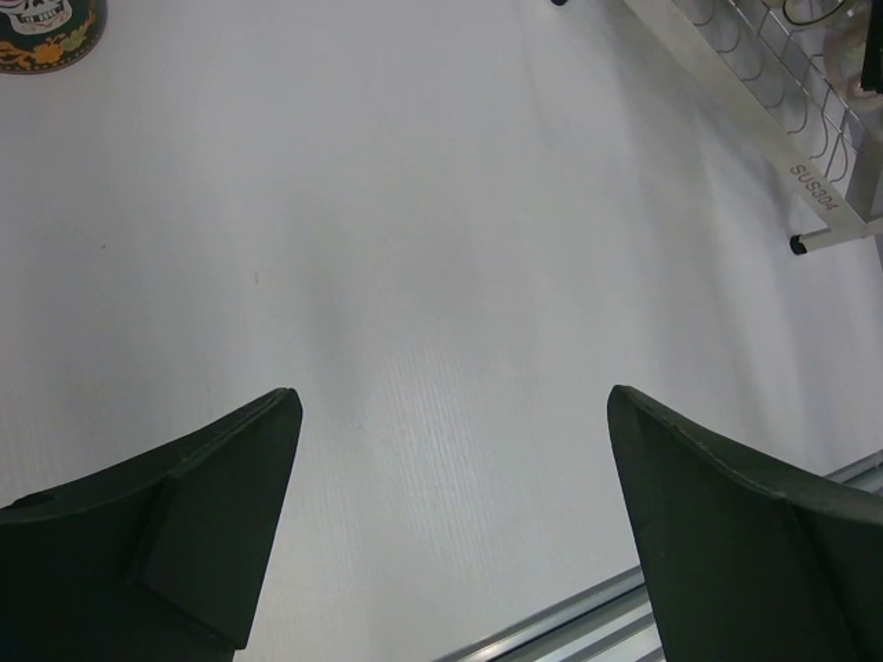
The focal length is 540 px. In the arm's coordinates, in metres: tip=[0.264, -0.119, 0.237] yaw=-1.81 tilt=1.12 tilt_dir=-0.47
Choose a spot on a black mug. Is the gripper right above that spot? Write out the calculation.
Black mug: at (47, 35)
Going straight down, the gripper lands at: (305, 423)
Error right in the picture ≈ -0.152 m
Error up in the picture ≈ 0.199 m
Picture right, in the arm's axes = (cos(yaw), sin(yaw)) = (cos(-1.81), sin(-1.81)) = (-0.237, -0.972)
Picture up, in the arm's axes = (-sin(yaw), cos(yaw)) = (0.972, -0.237)
Move = error right × picture right + error up × picture up = -0.152 × (-0.237, -0.972) + 0.199 × (0.972, -0.237) = (0.229, 0.101) m
Goal = tip + move = (0.264, -0.119) + (0.229, 0.101) = (0.493, -0.018) m
Distance to move = √(0.229² + 0.101²) = 0.250 m
Lined up (within 0.02 m)? 0.250 ≥ 0.02, so no
